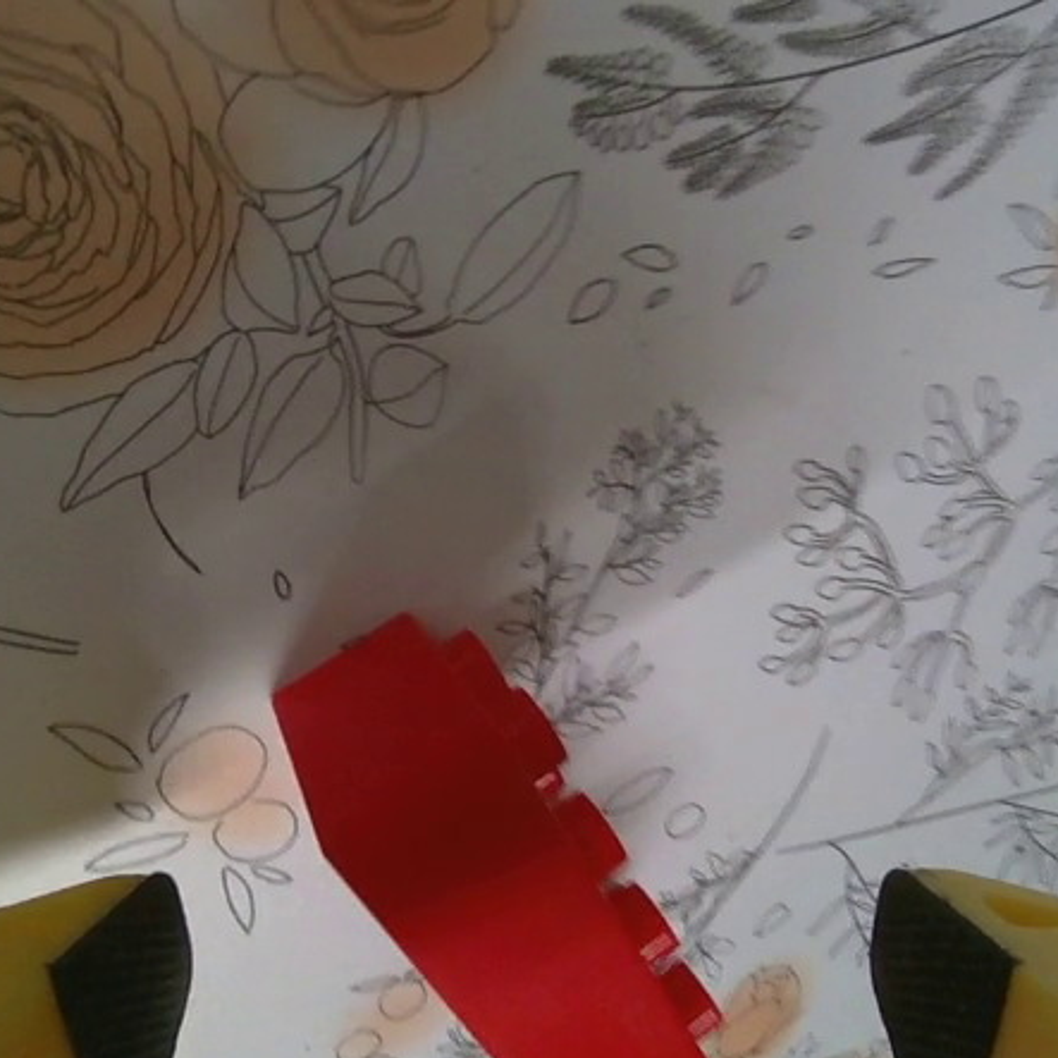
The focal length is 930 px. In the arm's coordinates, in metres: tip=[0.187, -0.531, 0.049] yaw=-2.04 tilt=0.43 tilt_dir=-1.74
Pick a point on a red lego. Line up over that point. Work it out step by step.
Red lego: pixel (493, 884)
Where the gripper would land: (529, 915)
Gap right in the image ≈ -0.004 m
Gap up in the image ≈ 0.006 m
Image right, in the arm's axes = (cos(yaw), sin(yaw)) = (cos(-2.04), sin(-2.04)) = (-0.452, -0.892)
Image up, in the arm's axes = (-sin(yaw), cos(yaw)) = (0.892, -0.452)
Move = gap right · image right + gap up · image up = -0.004 · (-0.452, -0.892) + 0.006 · (0.892, -0.452) = (0.007, 0.001) m
New position = tip + move = (0.187, -0.531) + (0.007, 0.001) = (0.194, -0.530) m
Length of the move = √(0.007² + 0.001²) = 0.007 m
Lined up before moving (within 0.02 m)? 0.007 < 0.02, so yes
